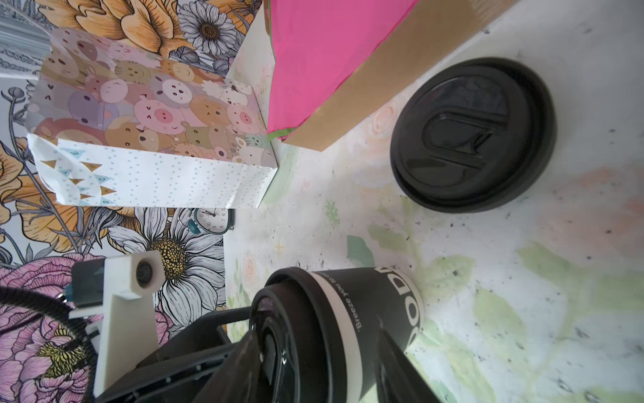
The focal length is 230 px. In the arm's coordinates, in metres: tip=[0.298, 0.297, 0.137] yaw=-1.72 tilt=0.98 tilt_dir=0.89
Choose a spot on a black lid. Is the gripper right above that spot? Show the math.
Black lid: pixel (473, 139)
Spot straight below the gripper: (450, 278)
Error right in the image ~ 0.024 m
Error up in the image ~ 0.089 m
Image right, in the arm's axes = (cos(yaw), sin(yaw)) = (cos(-1.72), sin(-1.72)) = (-0.149, -0.989)
Image up, in the arm's axes = (-sin(yaw), cos(yaw)) = (0.989, -0.149)
Move = error right * image right + error up * image up = 0.024 * (-0.149, -0.989) + 0.089 * (0.989, -0.149) = (0.084, -0.037) m
Target = tip + move = (0.298, 0.297) + (0.084, -0.037) = (0.382, 0.260) m
Distance to move = sqrt(0.084**2 + (-0.037)**2) = 0.092 m
Lined up (within 0.02 m)? 0.092 >= 0.02, so no
